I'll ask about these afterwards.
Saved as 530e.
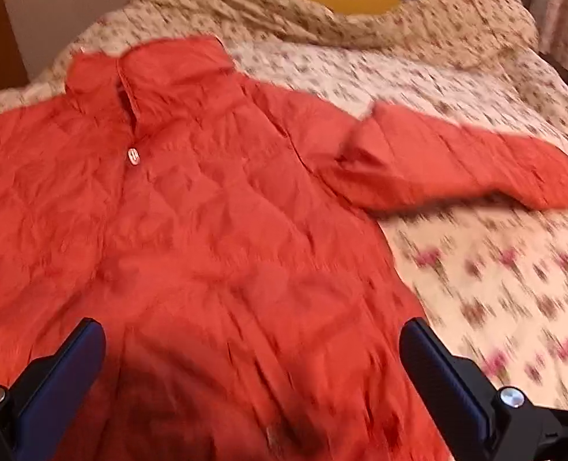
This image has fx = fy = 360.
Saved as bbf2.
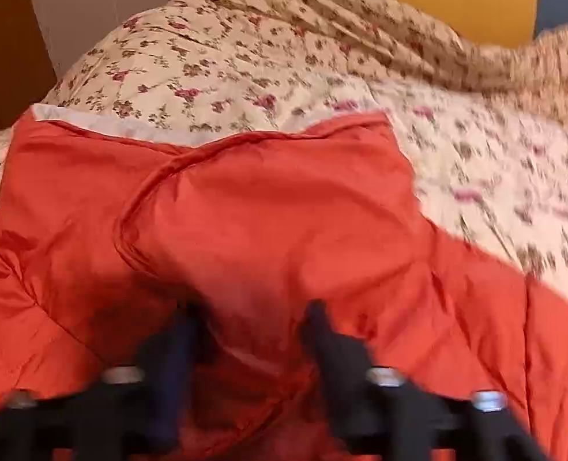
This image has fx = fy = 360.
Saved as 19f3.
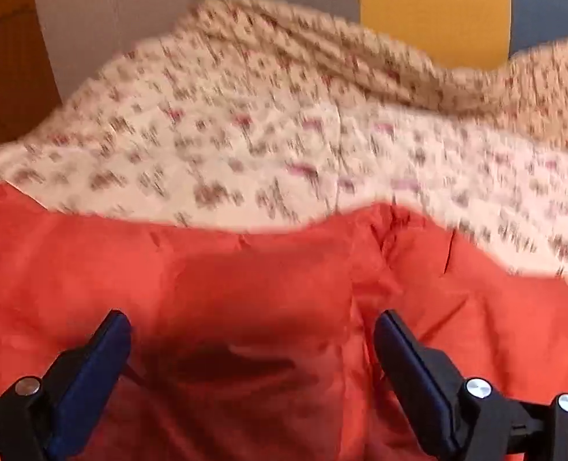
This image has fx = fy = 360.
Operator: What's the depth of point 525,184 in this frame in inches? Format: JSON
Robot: {"estimate_in": 15.7}
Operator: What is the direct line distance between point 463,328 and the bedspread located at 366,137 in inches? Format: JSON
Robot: {"estimate_in": 13.3}
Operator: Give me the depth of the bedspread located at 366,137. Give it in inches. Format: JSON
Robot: {"estimate_in": 16.7}
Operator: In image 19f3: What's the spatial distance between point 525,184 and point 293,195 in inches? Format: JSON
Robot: {"estimate_in": 13.8}
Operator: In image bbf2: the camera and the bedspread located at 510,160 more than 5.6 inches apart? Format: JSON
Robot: {"estimate": true}
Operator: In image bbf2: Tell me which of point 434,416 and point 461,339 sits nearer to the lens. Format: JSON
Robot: {"estimate": "point 434,416"}
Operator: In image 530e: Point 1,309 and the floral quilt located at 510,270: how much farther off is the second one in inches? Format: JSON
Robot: {"estimate_in": 4.0}
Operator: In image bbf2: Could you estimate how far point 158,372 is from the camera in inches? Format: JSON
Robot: {"estimate_in": 3.0}
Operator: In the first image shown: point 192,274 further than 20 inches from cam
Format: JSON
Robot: {"estimate": false}
